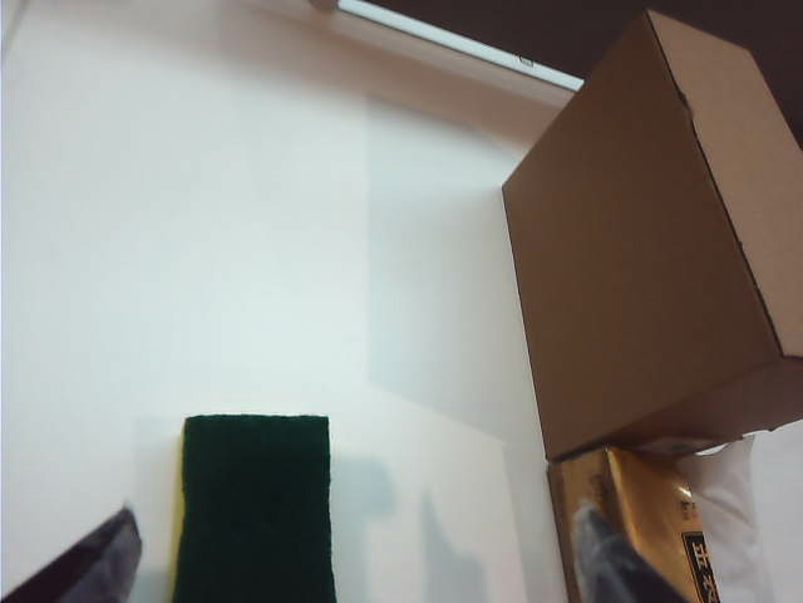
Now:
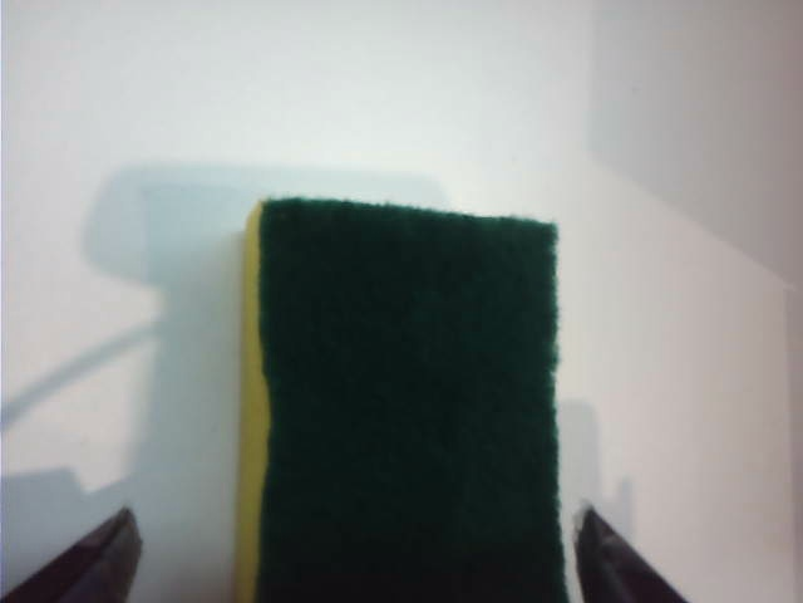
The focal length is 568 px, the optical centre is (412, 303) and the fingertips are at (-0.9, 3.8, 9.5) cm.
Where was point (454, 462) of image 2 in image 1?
[275, 530]
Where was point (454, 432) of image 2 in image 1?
[275, 516]
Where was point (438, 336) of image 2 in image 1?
[267, 470]
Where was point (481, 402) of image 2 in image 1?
[289, 501]
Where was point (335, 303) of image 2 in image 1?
[217, 458]
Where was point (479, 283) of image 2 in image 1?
[289, 445]
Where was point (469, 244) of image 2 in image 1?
[284, 428]
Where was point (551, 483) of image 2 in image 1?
[327, 542]
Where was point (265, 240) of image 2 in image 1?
[185, 433]
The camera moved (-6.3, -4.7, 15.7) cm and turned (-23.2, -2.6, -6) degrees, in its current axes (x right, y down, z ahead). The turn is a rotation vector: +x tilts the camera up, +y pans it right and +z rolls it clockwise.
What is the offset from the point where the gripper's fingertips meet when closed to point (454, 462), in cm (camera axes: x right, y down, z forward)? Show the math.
Match in image 1: (275, 530)
Lens distortion: small
Corrected for the turn = (275, 530) rotated by (23.2, 2.6, 6) degrees = (301, 276)
Parallax in y = 276 - 462 = -186 px
Pixels from centre = 276 - 303 = -27 px
Depth = (focal length · move down - pixels from centre · move ahead) / parallax = (568 · (-4.7) - (-27) · 15.7) / (-186) = (-2669.6 - (-423.9)) / (-186) = -2245.7 / (-186) = 12.1 cm
Right of the camera = (x - centre x) · depth / focal length = (454 - 412) · 12.1 / 568 = 0.9 cm
Down from the camera = (y - centre y) · depth / focal length = (462 - 303) · 12.1 / 568 = 3.4 cm
Offset = (right, down, depth) - fingertips = (0.9, 3.4, 12.1) - (-0.9, 3.8, 9.5) = (1.8, -0.4, 2.6) cm
Would the fingertips close on that exact spot? no
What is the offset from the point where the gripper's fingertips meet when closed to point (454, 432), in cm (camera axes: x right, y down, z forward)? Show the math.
Match in image 1: (275, 516)
Lens distortion: small
Corrected for the turn = (275, 516) rotated by (23.2, 2.6, 6) degrees = (301, 263)
Parallax in y = 263 - 432 = -169 px
Pixels from centre = 263 - 303 = -40 px
Depth = (focal length · move down - pixels from centre · move ahead) / parallax = (568 · (-4.7) - (-40) · 15.7) / (-169) = (-2669.6 - (-628)) / (-169) = -2041.6 / (-169) = 12.1 cm
Right of the camera = (x - centre x) · depth / focal length = (454 - 412) · 12.1 / 568 = 0.9 cm
Down from the camera = (y - centre y) · depth / focal length = (432 - 303) · 12.1 / 568 = 2.7 cm
Offset = (right, down, depth) - fingertips = (0.9, 2.7, 12.1) - (-0.9, 3.8, 9.5) = (1.8, -1.1, 2.6) cm
Would the fingertips close on that exact spot? no
